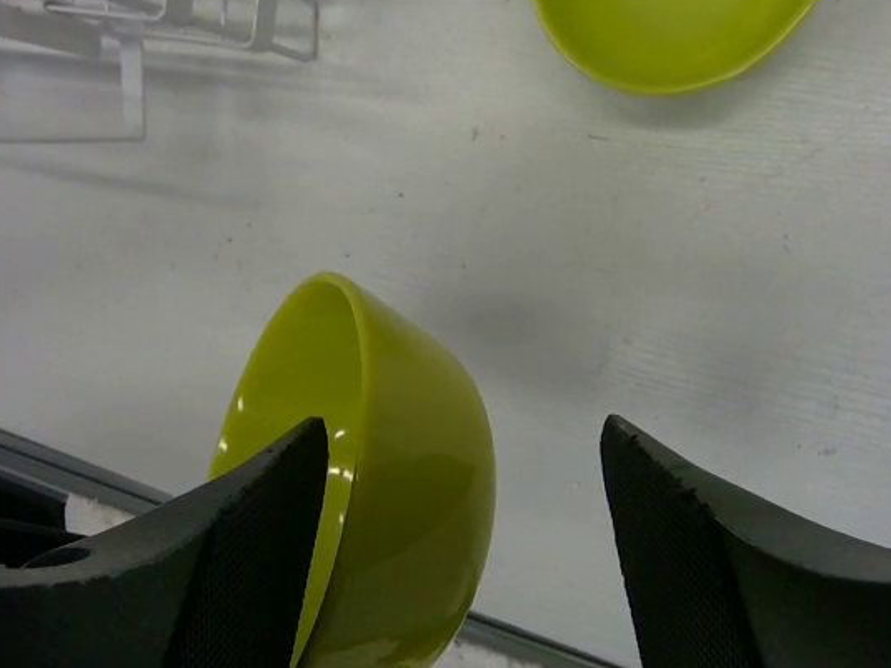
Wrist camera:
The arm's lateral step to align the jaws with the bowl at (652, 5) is 8 cm right.
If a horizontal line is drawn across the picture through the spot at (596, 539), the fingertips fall above it.
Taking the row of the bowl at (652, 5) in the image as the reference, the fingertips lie below it.
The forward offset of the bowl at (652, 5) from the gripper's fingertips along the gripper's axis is 21 cm.
